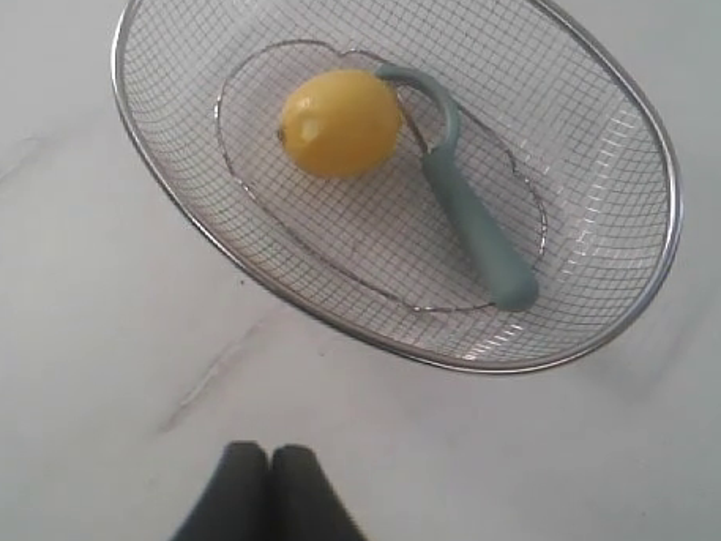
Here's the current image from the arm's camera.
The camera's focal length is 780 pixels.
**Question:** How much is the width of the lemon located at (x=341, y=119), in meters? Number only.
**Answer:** 0.063

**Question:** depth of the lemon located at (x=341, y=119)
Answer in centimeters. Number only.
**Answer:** 39.4

